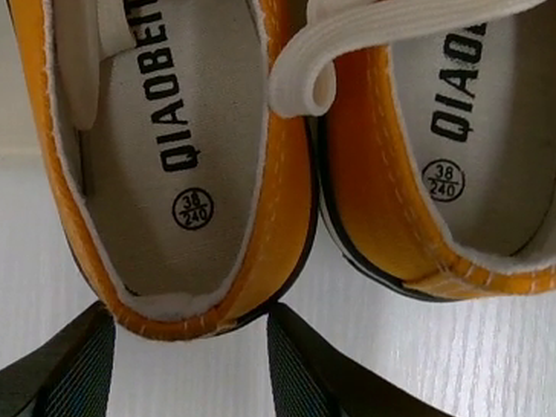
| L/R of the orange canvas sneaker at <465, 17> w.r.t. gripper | right |
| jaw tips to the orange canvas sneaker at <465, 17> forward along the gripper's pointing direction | 1.4 cm |
